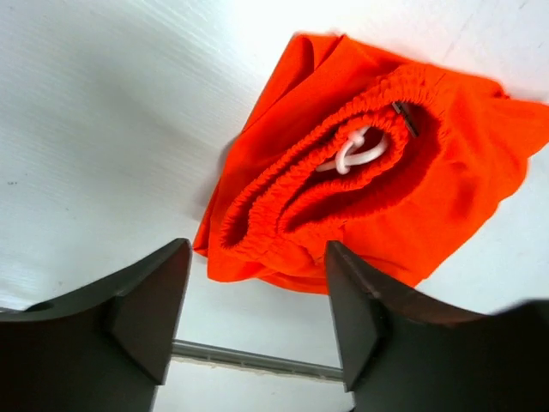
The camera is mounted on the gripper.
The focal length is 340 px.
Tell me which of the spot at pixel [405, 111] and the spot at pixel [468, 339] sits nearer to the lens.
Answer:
The spot at pixel [468, 339].
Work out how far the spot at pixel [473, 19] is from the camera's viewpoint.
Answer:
24.0 centimetres.
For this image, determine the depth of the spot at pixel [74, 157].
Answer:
23.2 centimetres.
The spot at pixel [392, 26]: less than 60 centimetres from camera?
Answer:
Yes.
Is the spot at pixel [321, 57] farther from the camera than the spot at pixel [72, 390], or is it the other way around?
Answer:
The spot at pixel [321, 57].
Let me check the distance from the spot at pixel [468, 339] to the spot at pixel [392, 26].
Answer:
24.1 centimetres.
